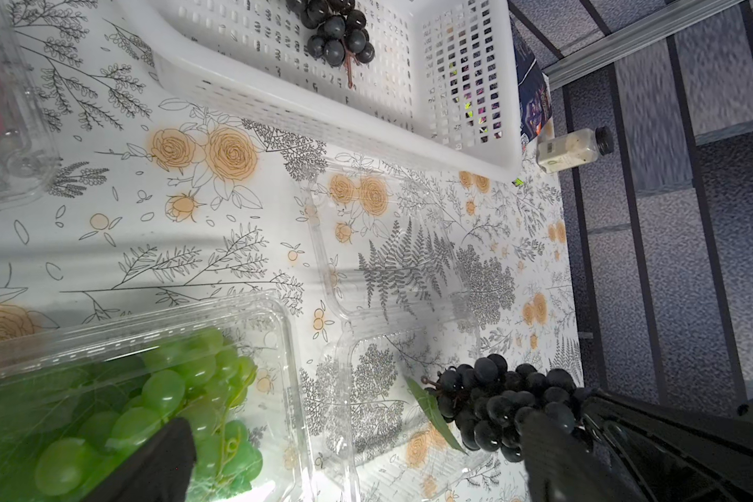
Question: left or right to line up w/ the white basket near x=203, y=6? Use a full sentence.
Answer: With the gripper as reference, the white basket near x=203, y=6 sits to the left.

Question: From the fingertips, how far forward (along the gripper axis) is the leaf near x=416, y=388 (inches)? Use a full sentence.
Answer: Along where the gripper points, the separation between its tips and the leaf near x=416, y=388 is 6.9 in.

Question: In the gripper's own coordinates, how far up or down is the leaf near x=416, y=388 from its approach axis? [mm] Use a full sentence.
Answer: For the arm to point straight at the leaf near x=416, y=388, its up/down shift in gripper coordinates is 190 mm down.

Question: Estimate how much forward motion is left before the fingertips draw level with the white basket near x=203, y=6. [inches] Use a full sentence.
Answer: Measured along the approach axis, the fingertips are short of the white basket near x=203, y=6 by 10.0 in.

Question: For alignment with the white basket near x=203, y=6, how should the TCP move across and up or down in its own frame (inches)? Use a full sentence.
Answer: The alignment correction needed for the white basket near x=203, y=6 in gripper coordinates is 4.6 in to the left and 4.3 in up.

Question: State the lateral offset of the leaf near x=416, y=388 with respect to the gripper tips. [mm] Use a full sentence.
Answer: For the fingers to line up with the leaf near x=416, y=388, the hand should shift 60 mm to the right.

